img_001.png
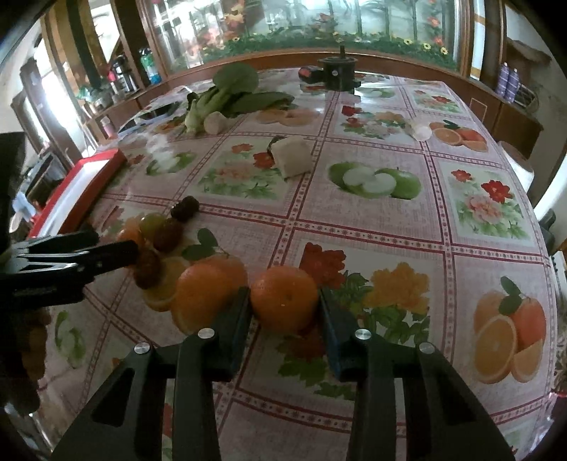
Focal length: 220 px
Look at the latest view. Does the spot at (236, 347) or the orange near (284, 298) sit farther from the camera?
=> the orange near (284, 298)
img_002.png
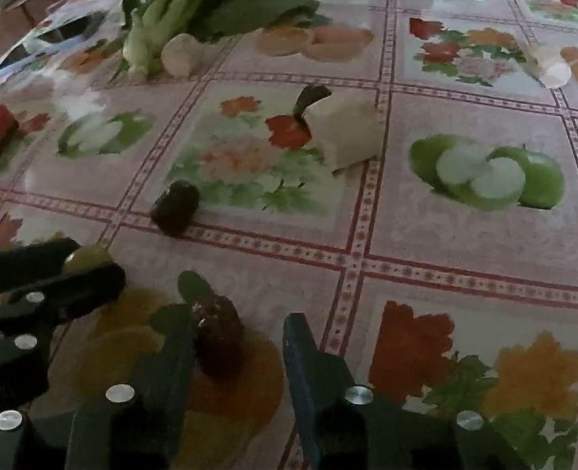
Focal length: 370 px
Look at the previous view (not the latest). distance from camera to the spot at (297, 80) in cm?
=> 36.8 centimetres
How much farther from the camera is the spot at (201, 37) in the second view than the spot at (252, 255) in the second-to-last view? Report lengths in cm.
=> 12.4 centimetres
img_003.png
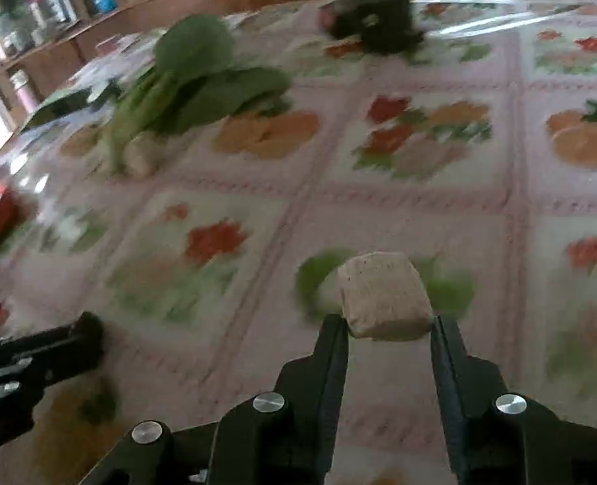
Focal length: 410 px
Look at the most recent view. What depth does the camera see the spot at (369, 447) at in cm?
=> 13.8 centimetres
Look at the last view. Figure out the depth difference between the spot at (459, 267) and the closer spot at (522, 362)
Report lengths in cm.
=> 4.0 centimetres
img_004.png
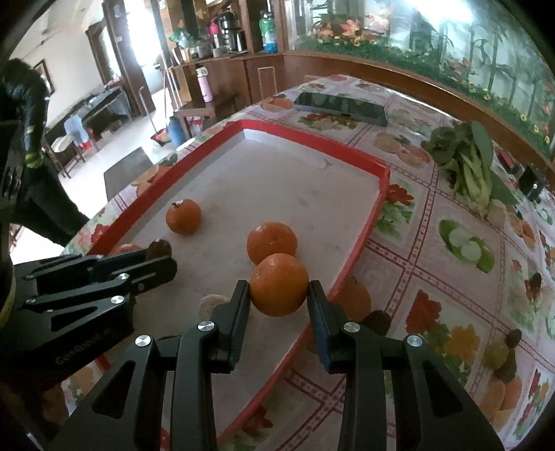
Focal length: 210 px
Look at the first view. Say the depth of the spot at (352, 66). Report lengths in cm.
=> 27.5 centimetres
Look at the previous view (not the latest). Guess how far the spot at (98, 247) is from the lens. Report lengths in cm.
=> 26.1 centimetres
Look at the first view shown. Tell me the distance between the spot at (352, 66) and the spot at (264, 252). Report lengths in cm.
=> 35.1 centimetres
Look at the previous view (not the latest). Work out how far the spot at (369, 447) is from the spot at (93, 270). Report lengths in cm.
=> 20.4 centimetres
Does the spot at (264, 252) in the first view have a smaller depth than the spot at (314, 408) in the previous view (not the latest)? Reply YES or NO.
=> NO
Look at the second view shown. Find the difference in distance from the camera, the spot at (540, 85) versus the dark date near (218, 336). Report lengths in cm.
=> 6.8 centimetres
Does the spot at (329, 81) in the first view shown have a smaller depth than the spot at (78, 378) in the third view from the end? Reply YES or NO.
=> NO
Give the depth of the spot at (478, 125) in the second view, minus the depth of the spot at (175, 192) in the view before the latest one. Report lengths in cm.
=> -9.2 centimetres
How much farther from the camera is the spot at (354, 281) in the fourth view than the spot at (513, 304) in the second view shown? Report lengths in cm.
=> 2.5 centimetres
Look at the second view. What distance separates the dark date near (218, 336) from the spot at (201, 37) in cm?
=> 25.5 centimetres
